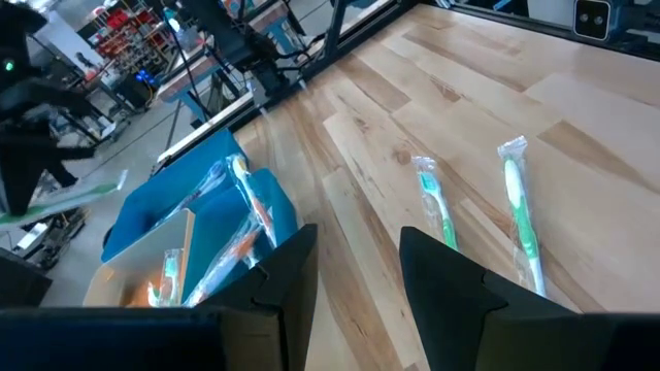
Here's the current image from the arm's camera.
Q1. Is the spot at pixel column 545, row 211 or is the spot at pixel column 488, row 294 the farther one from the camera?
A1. spot at pixel column 545, row 211

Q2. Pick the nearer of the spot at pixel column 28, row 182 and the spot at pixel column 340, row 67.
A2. spot at pixel column 28, row 182

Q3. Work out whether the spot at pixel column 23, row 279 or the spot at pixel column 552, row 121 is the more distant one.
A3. spot at pixel column 23, row 279

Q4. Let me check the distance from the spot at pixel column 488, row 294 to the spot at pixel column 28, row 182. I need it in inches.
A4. 15.7

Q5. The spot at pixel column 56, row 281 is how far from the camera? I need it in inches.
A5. 117.5

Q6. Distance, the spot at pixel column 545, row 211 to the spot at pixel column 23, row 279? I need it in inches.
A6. 151.7

